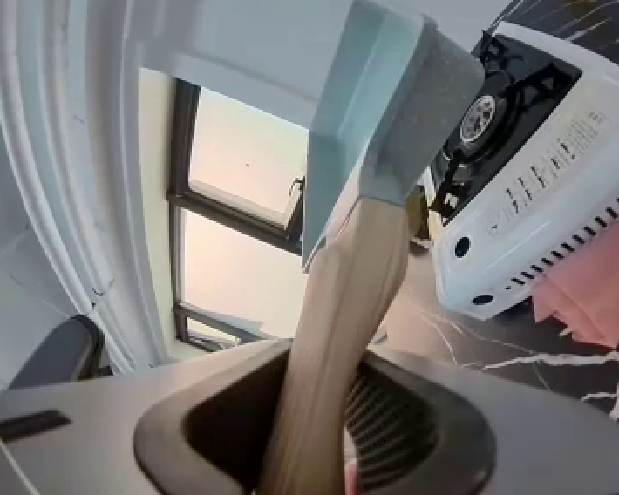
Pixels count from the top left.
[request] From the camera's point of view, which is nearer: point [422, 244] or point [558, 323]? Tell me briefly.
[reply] It looks like point [558, 323] is nearer.
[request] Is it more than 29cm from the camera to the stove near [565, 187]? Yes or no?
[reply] No
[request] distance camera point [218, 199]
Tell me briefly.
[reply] The depth is 179.1cm.
